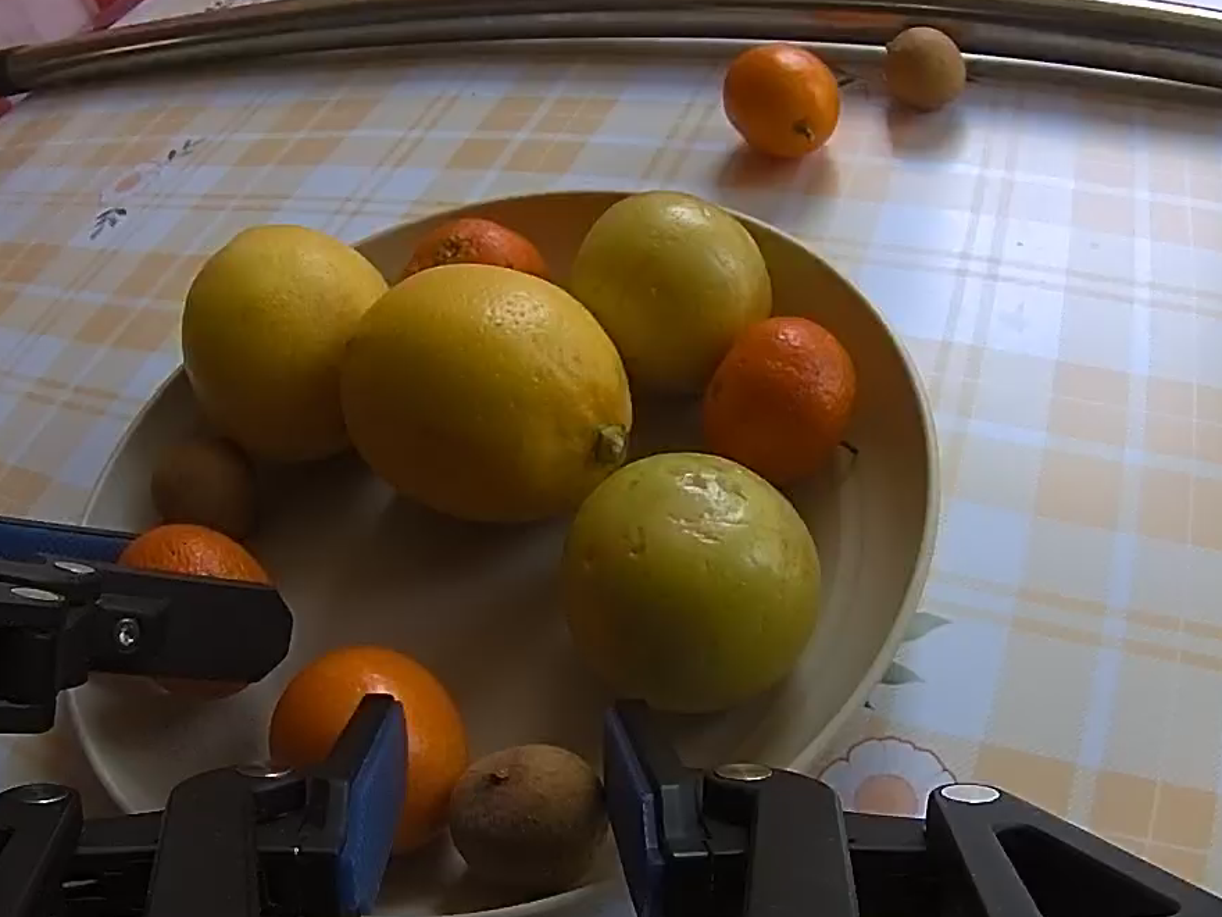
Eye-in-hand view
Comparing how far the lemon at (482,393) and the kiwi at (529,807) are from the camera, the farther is the lemon.
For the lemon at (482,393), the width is 2.4 inches.
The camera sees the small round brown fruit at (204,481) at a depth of 9.5 inches.
